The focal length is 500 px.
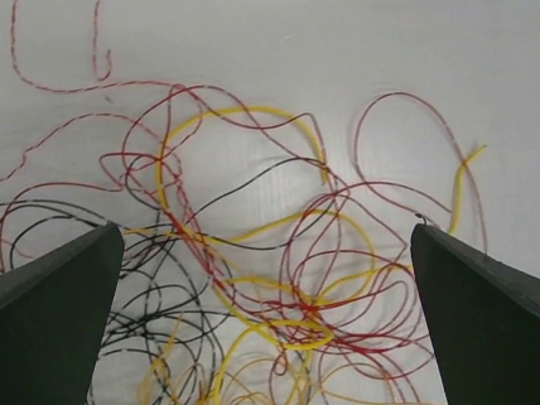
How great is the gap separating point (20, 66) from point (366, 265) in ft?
0.933

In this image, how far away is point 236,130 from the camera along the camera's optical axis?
354 mm

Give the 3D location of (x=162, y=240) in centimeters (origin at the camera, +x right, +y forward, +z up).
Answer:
(-7.9, 34.9, -2.7)

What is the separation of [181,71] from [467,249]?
0.274 metres

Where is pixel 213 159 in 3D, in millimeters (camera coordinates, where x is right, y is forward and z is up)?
(-43, 353, 30)

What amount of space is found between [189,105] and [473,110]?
0.220 meters

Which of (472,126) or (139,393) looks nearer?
(139,393)

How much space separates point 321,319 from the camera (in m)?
0.374

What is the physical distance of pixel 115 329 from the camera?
347mm

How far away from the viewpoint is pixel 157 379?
1.166ft

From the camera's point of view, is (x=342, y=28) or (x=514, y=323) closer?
(x=514, y=323)

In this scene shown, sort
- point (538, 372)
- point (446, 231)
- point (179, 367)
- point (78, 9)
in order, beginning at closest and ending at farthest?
point (538, 372) < point (78, 9) < point (179, 367) < point (446, 231)

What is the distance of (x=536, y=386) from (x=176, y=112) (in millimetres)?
303

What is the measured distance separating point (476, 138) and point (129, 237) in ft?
0.900

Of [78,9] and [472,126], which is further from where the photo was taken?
[472,126]

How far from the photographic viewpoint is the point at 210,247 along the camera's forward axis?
353 millimetres

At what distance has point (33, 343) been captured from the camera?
95mm

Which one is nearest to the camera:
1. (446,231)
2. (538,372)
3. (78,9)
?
(538,372)

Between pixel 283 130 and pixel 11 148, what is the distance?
187 millimetres

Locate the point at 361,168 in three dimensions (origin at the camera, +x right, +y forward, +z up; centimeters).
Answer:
(6.6, 37.2, 2.5)

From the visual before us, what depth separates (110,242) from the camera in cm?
13.8

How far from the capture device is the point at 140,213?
346 mm

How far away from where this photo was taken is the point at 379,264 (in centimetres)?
37.9
